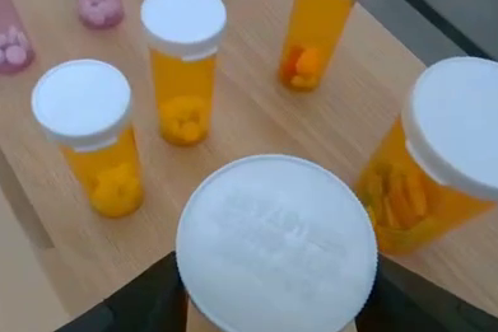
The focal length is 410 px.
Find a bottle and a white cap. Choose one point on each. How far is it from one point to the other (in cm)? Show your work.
Bottle: at (82, 93), depth ≈ 11.2 cm
White cap: at (277, 246), depth ≈ 9.3 cm
Difference in the image plane ≈ 6.4 cm
Depth difference = 11.2 - 9.3 = 1.9 cm
Straight-line distance = √(difference in the image plane² + depth difference²) = √(6.4² + 1.9²) = 6.7 cm
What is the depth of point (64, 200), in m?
0.16
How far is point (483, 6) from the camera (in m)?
1.46
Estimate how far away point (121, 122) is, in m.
0.11
